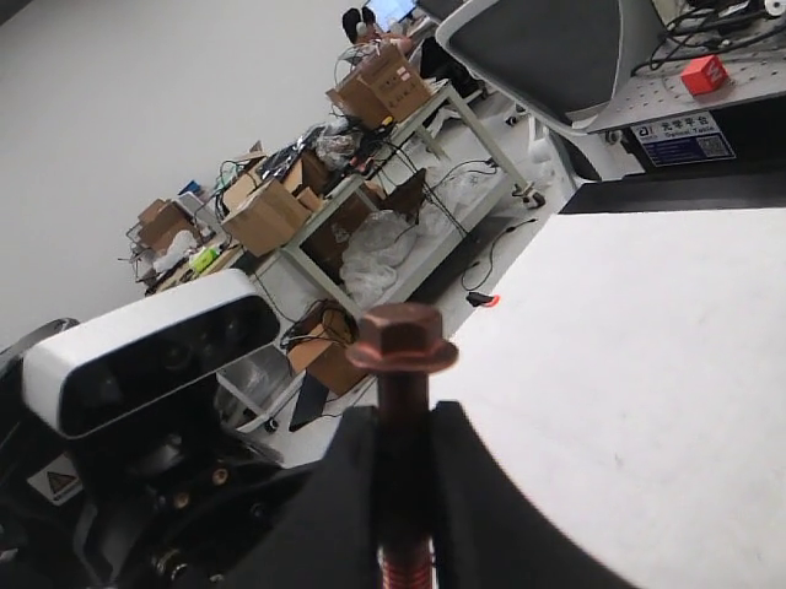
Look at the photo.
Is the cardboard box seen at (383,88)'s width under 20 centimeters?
no
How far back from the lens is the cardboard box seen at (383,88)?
~85.3 inches
